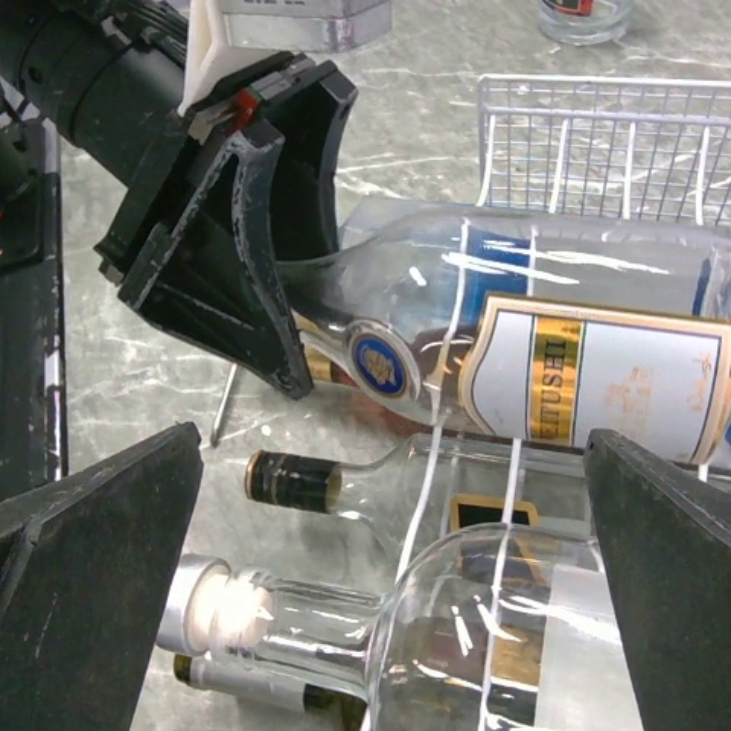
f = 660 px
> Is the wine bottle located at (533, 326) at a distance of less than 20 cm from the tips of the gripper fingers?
Yes
